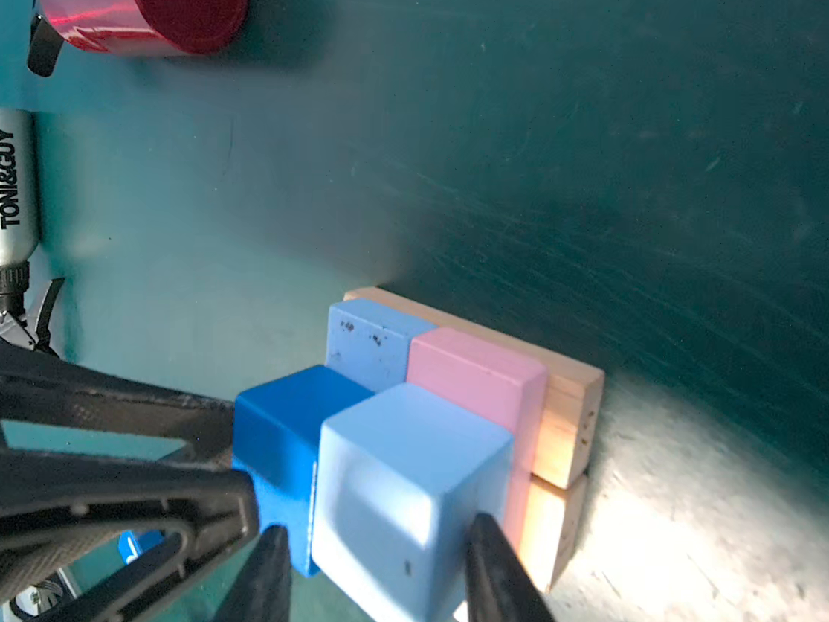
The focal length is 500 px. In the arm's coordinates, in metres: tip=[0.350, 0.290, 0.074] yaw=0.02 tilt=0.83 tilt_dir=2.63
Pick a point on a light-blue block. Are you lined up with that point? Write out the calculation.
Light-blue block: pixel (416, 463)
Going straight down, the gripper lands at: (360, 546)
Offset right in the picture ≈ 0.008 m
Offset up in the picture ≈ 0.016 m
Picture right, in the arm's axes = (cos(yaw), sin(yaw)) = (cos(0.02), sin(0.02)) = (1.000, 0.020)
Picture up, in the arm's axes = (-sin(yaw), cos(yaw)) = (-0.020, 1.000)
Move = offset right × picture right + offset up × picture up = 0.008 × (1.000, 0.020) + 0.016 × (-0.020, 1.000) = (0.008, 0.016) m
Target = tip + move = (0.350, 0.290) + (0.008, 0.016) = (0.358, 0.306) m
Length of the move = √(0.008² + 0.016²) = 0.018 m
Lined up (within 0.02 m)? 0.018 < 0.02, so yes
